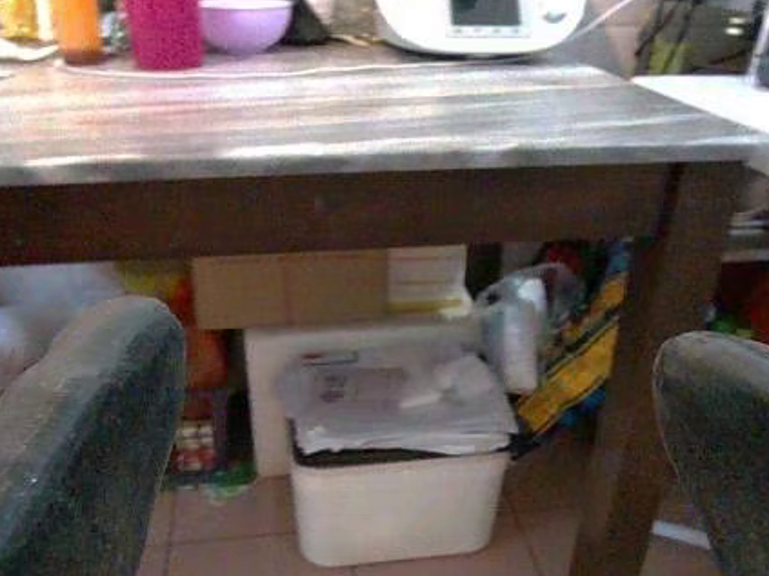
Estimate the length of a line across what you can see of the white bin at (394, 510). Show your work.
Physical size ≈ 27.9 cm
Opposite edges: (294, 515), (496, 506)
Apparent size = √((496 − 294)² + (515 − 506)²) = 202 px
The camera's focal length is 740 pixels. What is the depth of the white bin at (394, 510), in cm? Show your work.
Distance from the camera = focal length × physical size / apparent size = 740 × 27.9 / 202 = 102.2 cm
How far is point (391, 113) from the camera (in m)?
0.672
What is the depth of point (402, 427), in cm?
96.4
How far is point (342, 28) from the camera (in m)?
1.088
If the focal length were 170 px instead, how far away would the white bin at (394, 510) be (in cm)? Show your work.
Distance from the camera = focal length × physical size / apparent size = 170 × 27.9 / 202 = 23.5 cm
